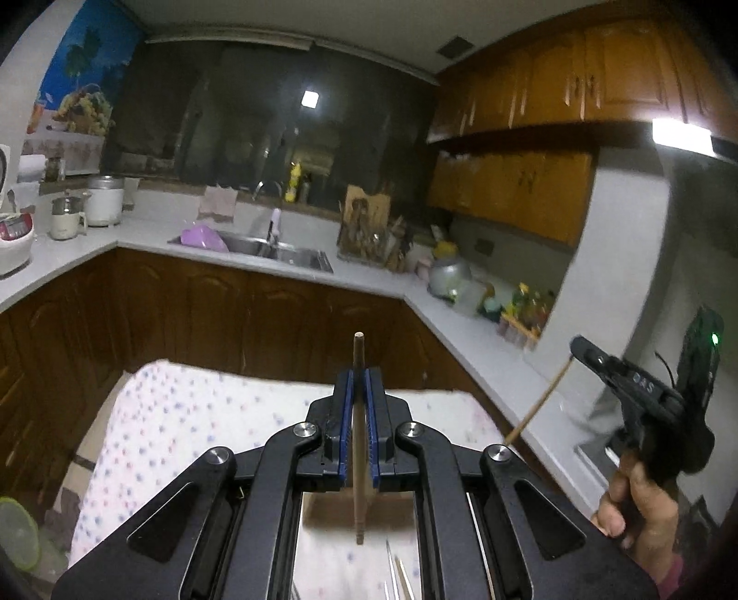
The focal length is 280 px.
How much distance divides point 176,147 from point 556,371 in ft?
7.889

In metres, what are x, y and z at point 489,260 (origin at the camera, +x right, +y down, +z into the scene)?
(0.810, -0.256, 1.574)

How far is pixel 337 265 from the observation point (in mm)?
1502

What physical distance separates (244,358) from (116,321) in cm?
73.1

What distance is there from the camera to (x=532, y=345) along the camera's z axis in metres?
0.946

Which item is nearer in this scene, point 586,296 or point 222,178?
point 586,296

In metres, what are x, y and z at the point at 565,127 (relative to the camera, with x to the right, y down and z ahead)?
(0.762, -0.635, 0.667)

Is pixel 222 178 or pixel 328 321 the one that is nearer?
pixel 328 321

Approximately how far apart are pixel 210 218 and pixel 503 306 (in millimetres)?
1771

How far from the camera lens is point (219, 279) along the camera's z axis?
3.783 ft

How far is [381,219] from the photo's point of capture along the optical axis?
1616 millimetres

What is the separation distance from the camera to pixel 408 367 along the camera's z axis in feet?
3.950

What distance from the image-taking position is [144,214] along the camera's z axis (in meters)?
1.401

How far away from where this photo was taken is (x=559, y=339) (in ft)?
2.656

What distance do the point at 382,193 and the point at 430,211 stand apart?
389 millimetres

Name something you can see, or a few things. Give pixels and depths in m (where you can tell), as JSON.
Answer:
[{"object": "wooden chopstick", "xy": [358, 443]}, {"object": "spotted worktop", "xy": [185, 416], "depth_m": 0.408}]

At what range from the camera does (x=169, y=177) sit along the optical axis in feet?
4.808

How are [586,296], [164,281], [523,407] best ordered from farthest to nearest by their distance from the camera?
[164,281] > [586,296] > [523,407]
